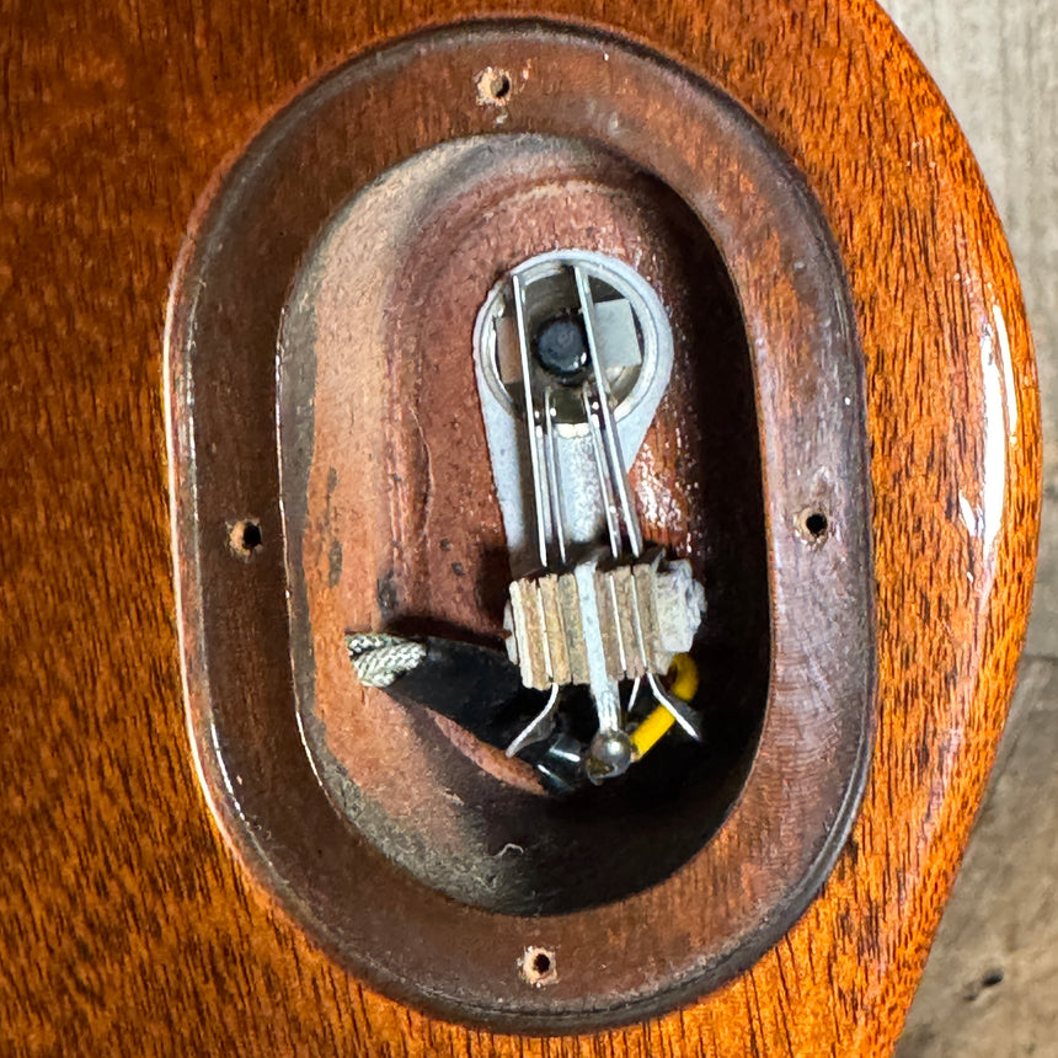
[request] width of the yellow wire @ (661, 714)? A rough figure will do.
[reply] Approximately 2 mm
[request] distance from the dark round knob shaft @ (562, 347) to the yellow wire @ (661, 714)? A rough figure will do.
[reply] Approximately 34 mm
